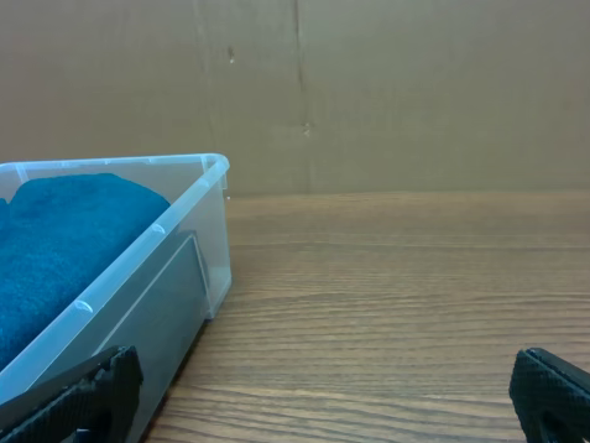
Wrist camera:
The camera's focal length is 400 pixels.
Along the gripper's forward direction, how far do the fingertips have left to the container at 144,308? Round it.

15 centimeters

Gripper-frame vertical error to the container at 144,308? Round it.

Down by 9 centimeters

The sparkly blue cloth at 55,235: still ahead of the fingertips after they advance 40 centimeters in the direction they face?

Nope

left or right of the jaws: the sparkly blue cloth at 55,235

Left

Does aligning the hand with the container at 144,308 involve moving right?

Nope

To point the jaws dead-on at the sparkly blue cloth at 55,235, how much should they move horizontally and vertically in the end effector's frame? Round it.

Left by 19 centimeters; down by 5 centimeters

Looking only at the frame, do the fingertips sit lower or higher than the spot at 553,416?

Higher

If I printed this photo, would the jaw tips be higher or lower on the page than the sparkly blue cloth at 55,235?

Lower

